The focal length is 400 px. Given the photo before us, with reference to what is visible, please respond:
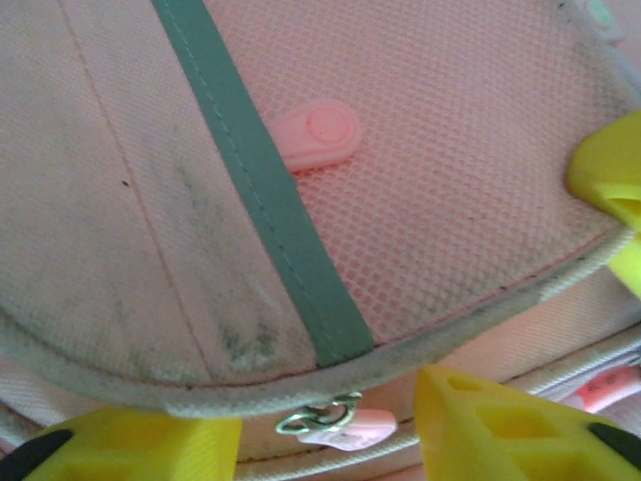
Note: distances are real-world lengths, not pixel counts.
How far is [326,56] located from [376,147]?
0.02 meters

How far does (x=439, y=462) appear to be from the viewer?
0.07m

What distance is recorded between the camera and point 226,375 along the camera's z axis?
6.6 cm

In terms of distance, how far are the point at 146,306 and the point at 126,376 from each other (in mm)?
12

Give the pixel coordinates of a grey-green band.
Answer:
(259, 190)

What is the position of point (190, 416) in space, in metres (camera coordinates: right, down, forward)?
(-0.022, 0.030, 0.066)

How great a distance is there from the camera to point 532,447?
0.06m

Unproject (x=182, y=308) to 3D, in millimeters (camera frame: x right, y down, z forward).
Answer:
(-24, 12, 69)

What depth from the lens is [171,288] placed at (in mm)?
70

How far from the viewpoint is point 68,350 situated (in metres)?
0.07

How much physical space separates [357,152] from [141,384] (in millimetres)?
58

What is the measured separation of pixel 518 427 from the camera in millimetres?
71

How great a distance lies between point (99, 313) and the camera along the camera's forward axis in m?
0.07

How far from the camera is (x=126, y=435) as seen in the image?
6.3 centimetres
